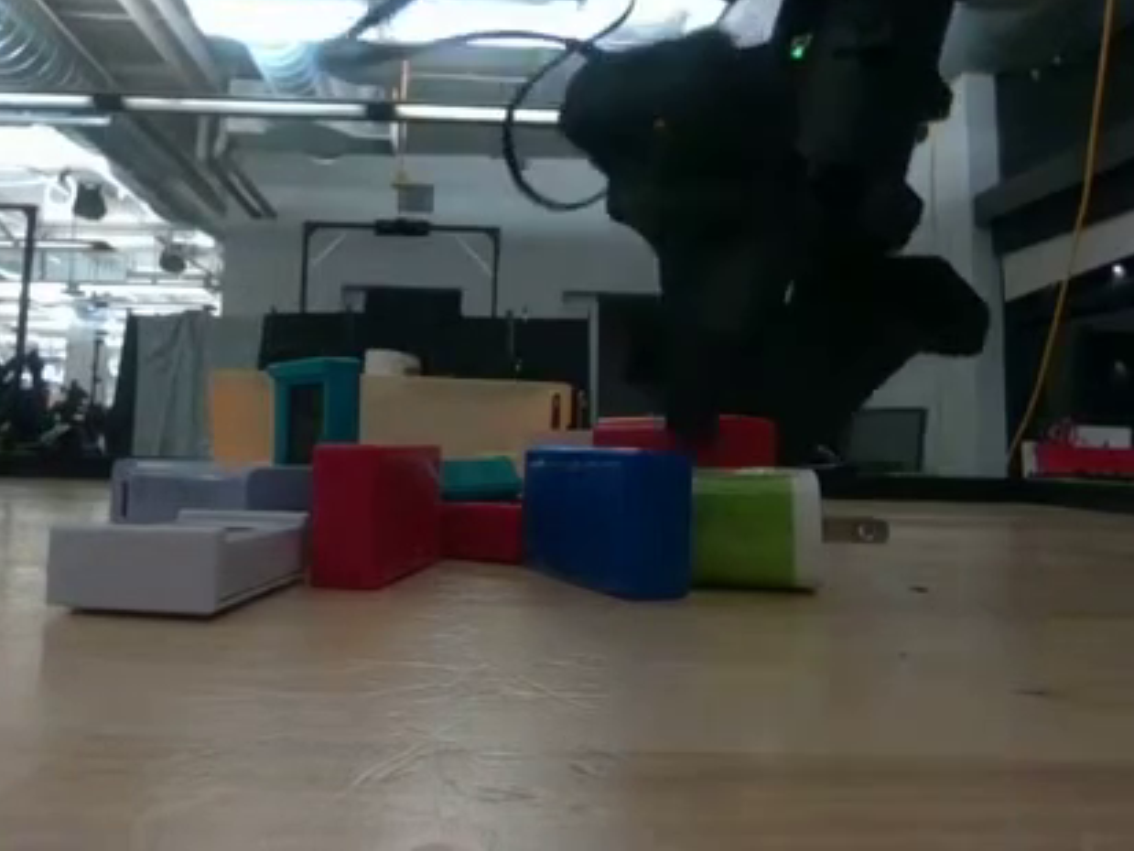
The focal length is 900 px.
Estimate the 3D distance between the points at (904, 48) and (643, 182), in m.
0.095
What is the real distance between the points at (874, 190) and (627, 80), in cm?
9.4
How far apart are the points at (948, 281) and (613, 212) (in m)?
0.122
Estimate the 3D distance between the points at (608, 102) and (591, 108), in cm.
0.6
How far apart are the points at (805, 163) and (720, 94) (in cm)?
6.8
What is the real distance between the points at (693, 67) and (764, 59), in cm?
9.7
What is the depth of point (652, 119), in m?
0.242
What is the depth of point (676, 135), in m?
0.259
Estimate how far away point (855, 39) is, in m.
0.285
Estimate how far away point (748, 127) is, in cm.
23.3
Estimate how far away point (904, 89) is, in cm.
28.5
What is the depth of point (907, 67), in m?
0.285
